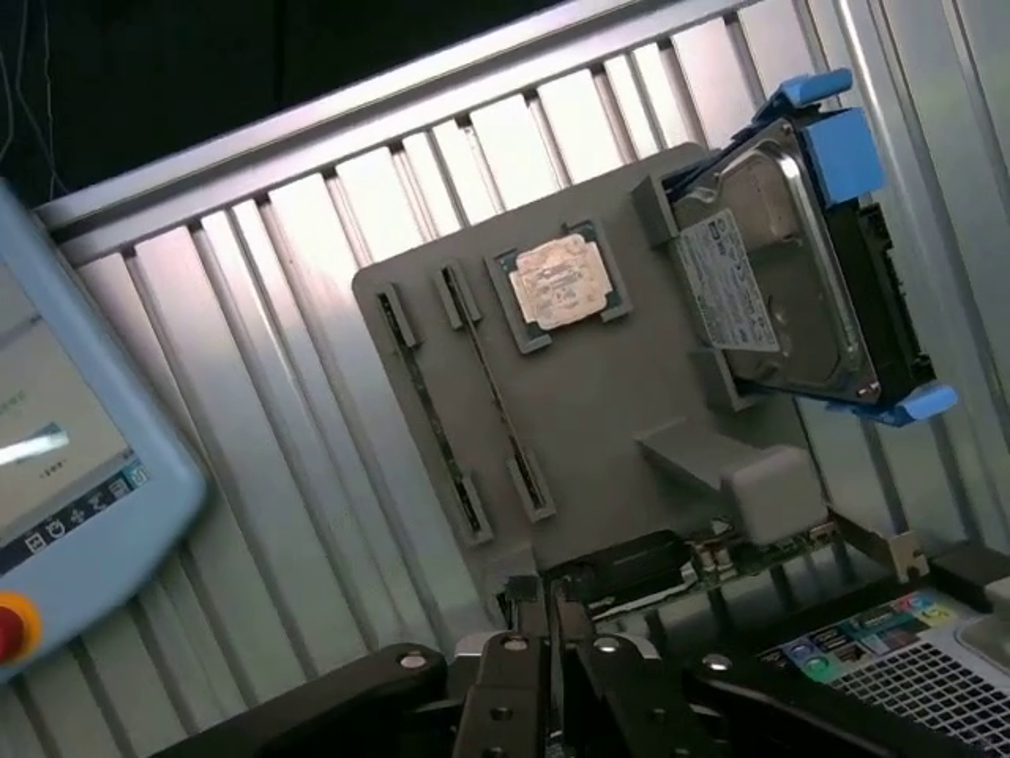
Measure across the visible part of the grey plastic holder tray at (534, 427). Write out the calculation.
Real size: about 16.5 cm
Edge pixels: (421, 451), (706, 350)
Size in the image = sqrt((706 - 421)^2 + (451 - 350)^2) = 302 px
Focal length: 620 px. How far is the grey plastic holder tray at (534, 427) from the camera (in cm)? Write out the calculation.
Depth = focal length * real size / size in the image = 620 * 16.5 / 302 = 33.9 cm
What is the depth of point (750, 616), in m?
0.37
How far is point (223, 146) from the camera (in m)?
0.34
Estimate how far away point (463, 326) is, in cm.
32.8
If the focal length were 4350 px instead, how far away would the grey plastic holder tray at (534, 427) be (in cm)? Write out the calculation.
Depth = focal length * real size / size in the image = 4350 * 16.5 / 302 = 237.7 cm
